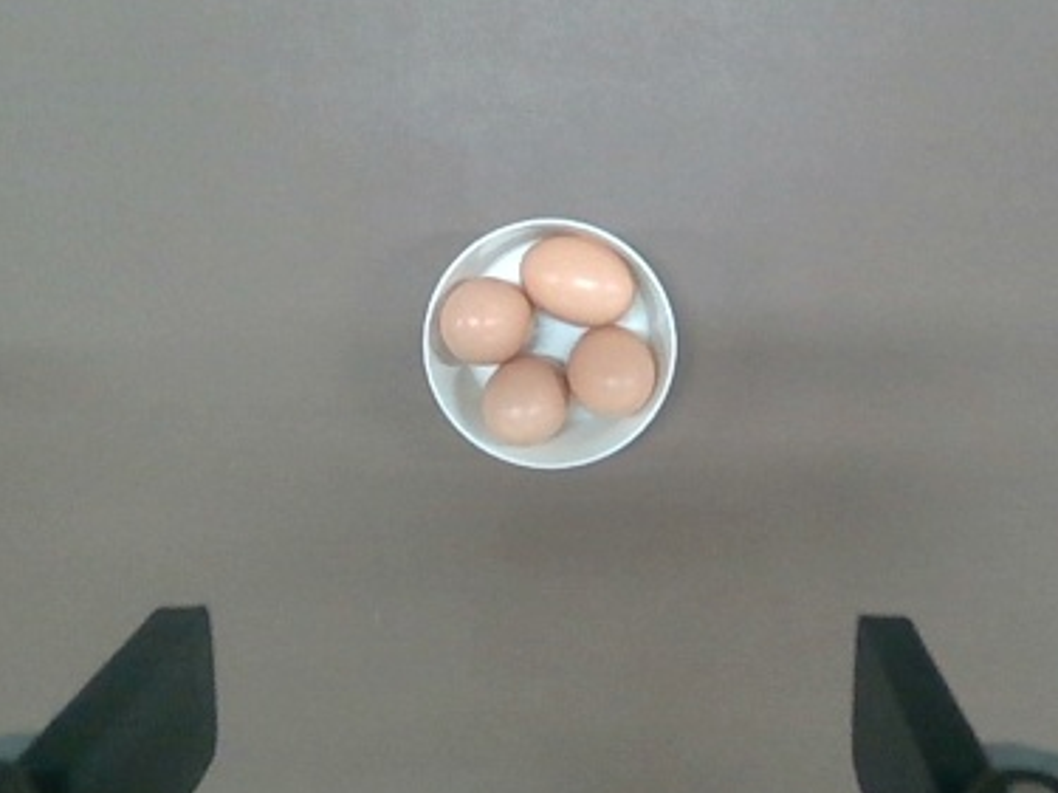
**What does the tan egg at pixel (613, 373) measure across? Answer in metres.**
0.042 meters

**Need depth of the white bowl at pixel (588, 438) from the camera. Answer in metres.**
0.527 meters

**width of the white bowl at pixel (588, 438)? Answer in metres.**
0.121 meters

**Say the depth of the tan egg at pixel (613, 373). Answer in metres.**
0.514 meters

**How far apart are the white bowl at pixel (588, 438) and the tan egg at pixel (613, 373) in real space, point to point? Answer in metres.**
0.037 meters

